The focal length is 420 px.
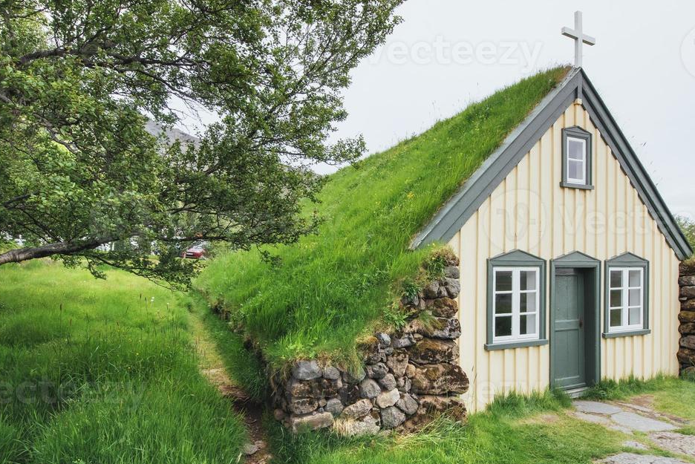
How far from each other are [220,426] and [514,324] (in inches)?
193

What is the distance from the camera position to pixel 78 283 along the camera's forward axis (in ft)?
41.5

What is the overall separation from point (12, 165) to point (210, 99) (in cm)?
223

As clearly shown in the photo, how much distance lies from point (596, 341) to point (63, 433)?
8.45 metres

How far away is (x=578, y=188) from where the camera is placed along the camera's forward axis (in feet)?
26.4

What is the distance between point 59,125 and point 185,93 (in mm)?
1761

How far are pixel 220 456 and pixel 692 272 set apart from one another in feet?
34.2

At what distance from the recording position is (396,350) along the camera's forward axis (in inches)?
225

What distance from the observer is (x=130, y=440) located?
12.4ft

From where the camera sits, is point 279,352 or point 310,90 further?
point 310,90

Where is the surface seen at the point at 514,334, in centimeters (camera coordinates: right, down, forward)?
(290, 177, 711)

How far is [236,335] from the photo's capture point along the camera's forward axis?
9053 millimetres

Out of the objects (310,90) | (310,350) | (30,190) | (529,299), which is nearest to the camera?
(30,190)

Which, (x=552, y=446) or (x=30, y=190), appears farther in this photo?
(x=552, y=446)

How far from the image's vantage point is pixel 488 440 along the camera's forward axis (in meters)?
5.52

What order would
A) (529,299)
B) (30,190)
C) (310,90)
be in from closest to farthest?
(30,190) → (529,299) → (310,90)

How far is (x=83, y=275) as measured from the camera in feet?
46.9

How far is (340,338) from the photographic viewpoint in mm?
5467

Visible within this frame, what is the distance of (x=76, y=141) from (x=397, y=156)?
990 centimetres

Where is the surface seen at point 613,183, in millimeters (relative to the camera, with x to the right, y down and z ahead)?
(5539, -986, 8547)

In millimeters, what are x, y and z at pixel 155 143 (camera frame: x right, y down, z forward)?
(-2090, -961, 4819)

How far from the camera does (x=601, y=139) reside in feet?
27.8

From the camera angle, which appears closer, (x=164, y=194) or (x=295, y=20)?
(x=164, y=194)
